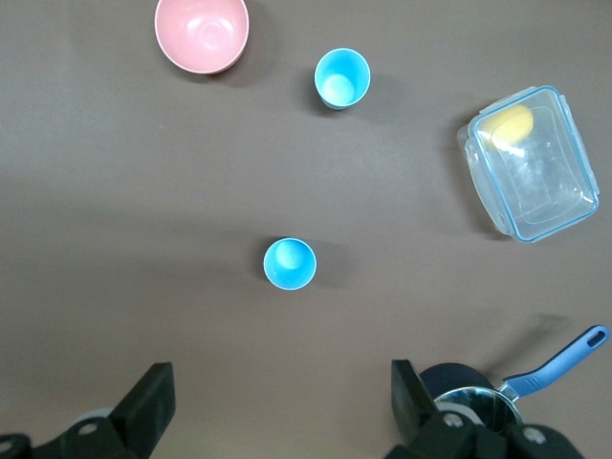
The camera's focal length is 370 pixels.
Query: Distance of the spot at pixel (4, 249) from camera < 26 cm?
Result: No.
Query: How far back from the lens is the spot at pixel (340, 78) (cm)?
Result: 57.6 cm.
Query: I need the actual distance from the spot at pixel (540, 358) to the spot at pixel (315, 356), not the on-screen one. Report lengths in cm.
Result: 39.2 cm.
